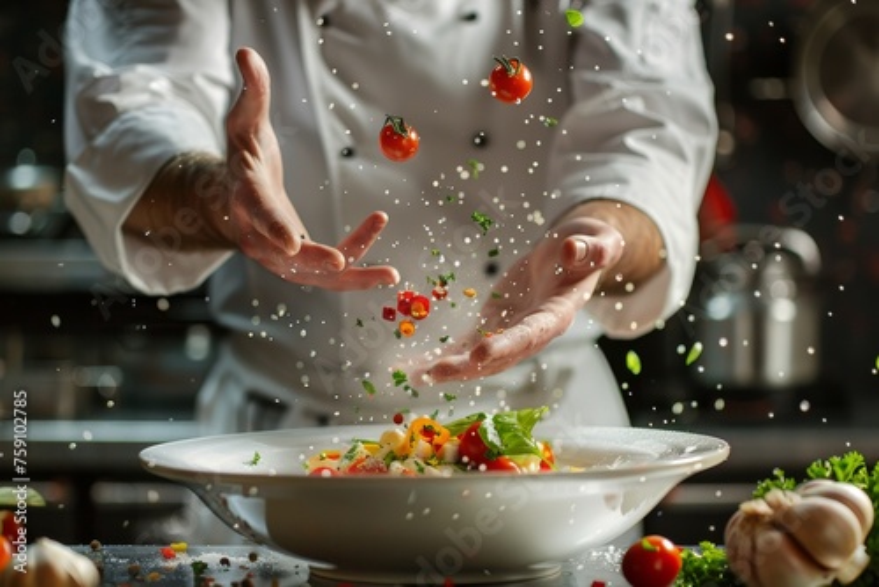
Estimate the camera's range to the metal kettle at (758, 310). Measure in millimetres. about 2565mm
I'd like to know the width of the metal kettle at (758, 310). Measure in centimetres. about 21.0cm
